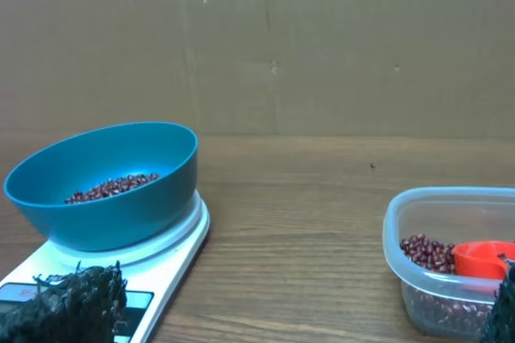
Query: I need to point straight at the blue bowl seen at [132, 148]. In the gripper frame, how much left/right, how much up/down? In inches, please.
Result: The sideways and vertical offset from the gripper's axis to the blue bowl seen at [132, 148] is 8.2 in to the left and 4.4 in down.
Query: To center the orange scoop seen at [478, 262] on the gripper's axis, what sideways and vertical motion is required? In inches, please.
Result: It's 4.6 in to the right and 4.6 in down in the gripper's frame.
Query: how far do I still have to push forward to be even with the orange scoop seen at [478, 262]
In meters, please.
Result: The orange scoop seen at [478, 262]: 0.144 m.
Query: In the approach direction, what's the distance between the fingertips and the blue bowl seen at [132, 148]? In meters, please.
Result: 0.323 m in the pointing direction.
